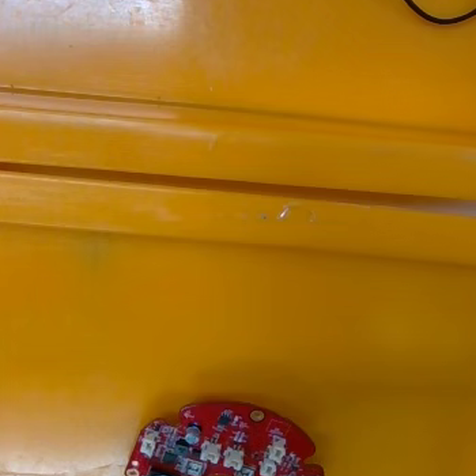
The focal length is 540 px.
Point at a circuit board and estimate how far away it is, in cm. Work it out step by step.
Pixel: (248, 453)
Endpoints: (125, 471), (323, 471)
Size in the image = 323 − 125 = 198 px
True size ≈ 9.3 cm
Depth = focal length × true size / size in the image = 540 × 9.3 / 198 = 25.4 cm
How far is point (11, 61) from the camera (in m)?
0.195
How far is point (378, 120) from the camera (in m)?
0.209
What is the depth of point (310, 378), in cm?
24.6
